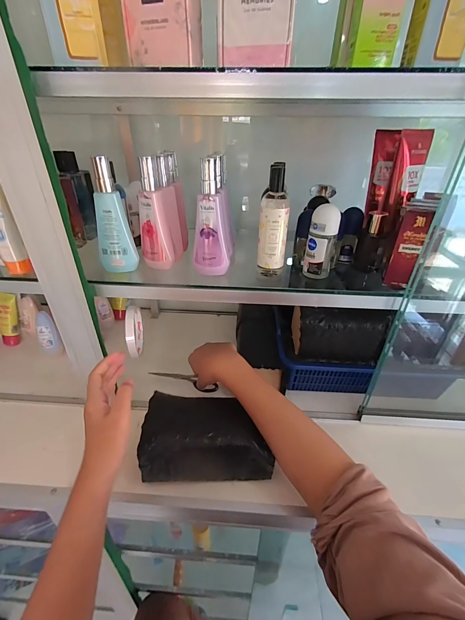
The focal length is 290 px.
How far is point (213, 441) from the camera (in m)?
0.389
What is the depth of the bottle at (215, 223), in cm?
40.6
